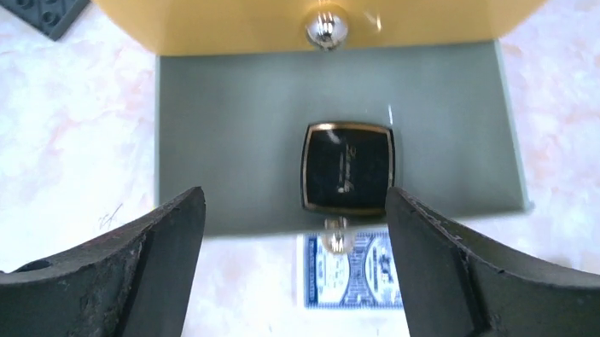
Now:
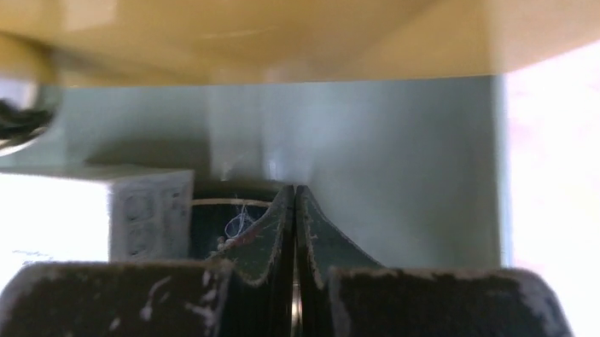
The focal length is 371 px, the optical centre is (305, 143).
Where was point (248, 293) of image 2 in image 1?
on the gripper
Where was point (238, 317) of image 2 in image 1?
on the gripper
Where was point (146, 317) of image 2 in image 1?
on the gripper
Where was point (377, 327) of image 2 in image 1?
on the gripper
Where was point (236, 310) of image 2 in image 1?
on the gripper
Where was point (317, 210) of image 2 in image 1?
on the gripper
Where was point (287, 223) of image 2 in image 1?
on the gripper
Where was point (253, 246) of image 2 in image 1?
on the gripper
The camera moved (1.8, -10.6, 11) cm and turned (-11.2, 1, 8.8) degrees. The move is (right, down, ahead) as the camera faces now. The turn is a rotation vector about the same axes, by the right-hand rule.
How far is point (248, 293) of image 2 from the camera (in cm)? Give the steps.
Same point in image 1: it moves with the camera, so can't triangulate
Depth ≈ 4.1 cm
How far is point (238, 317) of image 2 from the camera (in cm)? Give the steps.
Same point in image 1: it moves with the camera, so can't triangulate
Depth ≈ 3.6 cm
